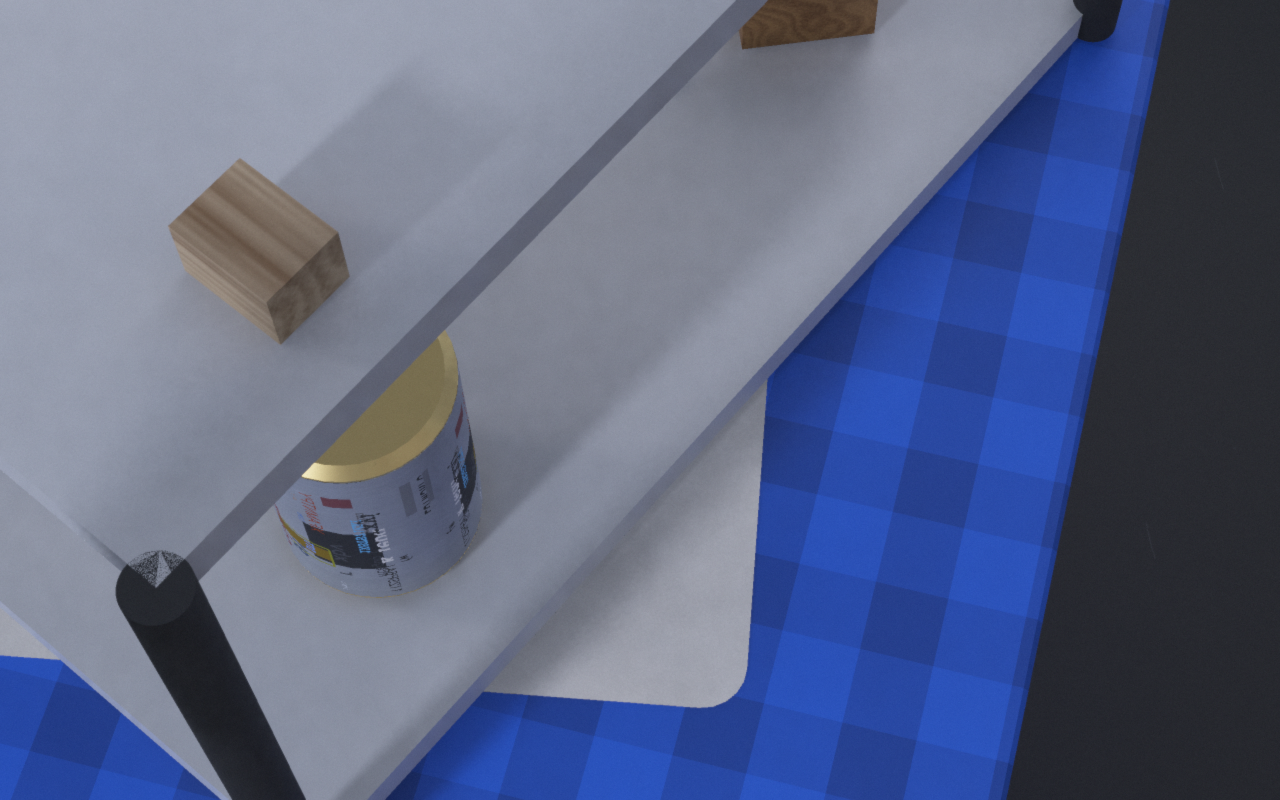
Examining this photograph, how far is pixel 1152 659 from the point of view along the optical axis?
5.660ft

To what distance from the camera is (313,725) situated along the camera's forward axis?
0.860 m

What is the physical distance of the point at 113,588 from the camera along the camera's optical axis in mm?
885

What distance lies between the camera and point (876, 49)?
98.2cm

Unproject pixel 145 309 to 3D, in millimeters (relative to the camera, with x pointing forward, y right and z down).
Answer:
(640, -130, -24)

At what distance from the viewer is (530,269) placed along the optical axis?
0.940 meters

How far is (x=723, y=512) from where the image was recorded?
35.87 inches

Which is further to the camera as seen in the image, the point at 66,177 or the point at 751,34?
the point at 751,34

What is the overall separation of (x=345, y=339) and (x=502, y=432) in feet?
0.910

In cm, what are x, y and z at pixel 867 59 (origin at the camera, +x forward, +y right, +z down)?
(98.0, 9.2, -13.7)

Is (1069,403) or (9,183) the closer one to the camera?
(9,183)

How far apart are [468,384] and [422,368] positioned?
12.1 centimetres

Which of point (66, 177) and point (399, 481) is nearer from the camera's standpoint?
point (66, 177)

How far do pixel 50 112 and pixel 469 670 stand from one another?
28.5 cm

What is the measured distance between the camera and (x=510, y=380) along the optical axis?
36.18 inches

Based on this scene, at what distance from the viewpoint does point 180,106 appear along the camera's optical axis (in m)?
0.668

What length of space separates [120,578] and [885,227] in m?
0.422
